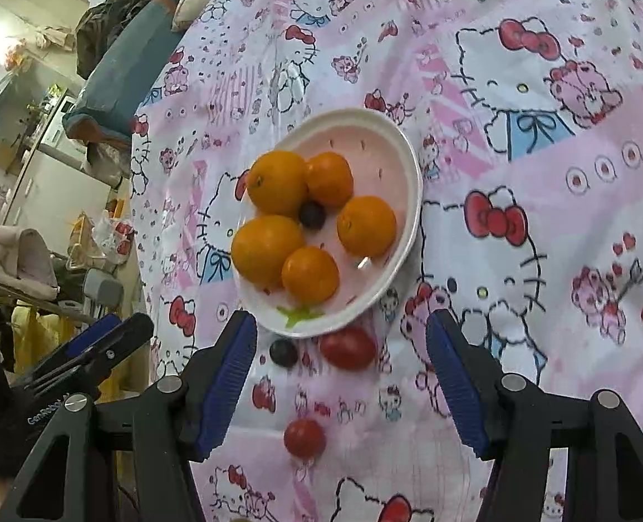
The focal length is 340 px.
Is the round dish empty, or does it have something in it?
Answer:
It has fruit in it
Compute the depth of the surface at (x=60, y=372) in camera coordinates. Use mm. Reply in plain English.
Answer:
About 140 mm.
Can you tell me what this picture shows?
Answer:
A robot's black and blue gripper fingers reach toward a pale dish of orange fruits and a dark round item, with red and dark round items beside it on a cartoon-print cloth.
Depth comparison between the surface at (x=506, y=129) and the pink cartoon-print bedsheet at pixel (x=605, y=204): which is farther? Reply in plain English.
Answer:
I think the surface at (x=506, y=129).
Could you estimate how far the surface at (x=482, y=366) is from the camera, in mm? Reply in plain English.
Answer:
It's roughly 83 mm from the lens.
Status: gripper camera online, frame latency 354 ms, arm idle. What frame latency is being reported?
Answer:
354 ms
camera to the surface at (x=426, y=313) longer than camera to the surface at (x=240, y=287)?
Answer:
No
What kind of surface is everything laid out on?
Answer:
The things are on a pink and white cloth printed with Hello Kitty cartoons.
